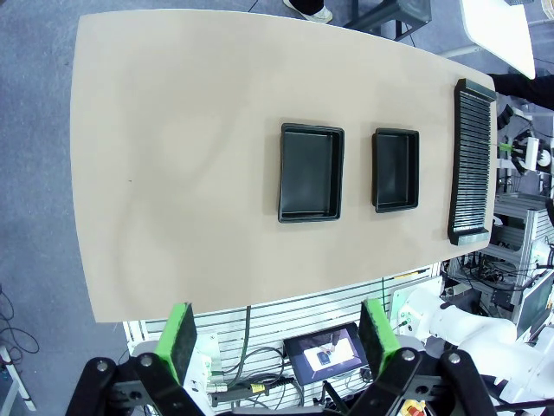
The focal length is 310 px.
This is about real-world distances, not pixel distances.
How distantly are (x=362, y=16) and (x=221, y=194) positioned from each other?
1448 millimetres

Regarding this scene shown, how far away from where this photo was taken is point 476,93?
73.4 centimetres

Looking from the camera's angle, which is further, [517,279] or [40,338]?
[517,279]

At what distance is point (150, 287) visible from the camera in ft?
1.82

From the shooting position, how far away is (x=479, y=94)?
2.414 ft

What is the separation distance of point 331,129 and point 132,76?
39.6 centimetres

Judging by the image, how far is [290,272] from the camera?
2.159 feet

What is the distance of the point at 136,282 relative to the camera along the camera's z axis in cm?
54.4

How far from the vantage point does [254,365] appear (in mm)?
832

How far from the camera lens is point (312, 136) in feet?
2.04

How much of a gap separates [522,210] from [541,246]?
29.1 centimetres

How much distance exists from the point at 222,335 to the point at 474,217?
2.712ft

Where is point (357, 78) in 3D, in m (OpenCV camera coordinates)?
(0.176, -0.295, 0.635)

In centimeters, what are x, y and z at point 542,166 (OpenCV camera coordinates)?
(64.0, -10.8, 55.2)

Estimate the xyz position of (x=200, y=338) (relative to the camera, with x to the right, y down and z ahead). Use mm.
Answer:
(-200, 329, 748)

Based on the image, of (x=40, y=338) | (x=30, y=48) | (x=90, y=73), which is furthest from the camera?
(x=40, y=338)

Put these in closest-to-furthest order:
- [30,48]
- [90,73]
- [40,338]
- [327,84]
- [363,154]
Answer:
[90,73]
[327,84]
[363,154]
[30,48]
[40,338]

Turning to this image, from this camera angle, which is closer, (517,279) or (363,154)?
(363,154)

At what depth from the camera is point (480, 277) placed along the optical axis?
74.46 inches

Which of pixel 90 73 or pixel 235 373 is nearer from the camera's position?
pixel 90 73

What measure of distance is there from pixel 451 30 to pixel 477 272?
6.076 feet

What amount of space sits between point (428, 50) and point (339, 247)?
1.88 m

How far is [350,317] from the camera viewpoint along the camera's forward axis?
0.92m
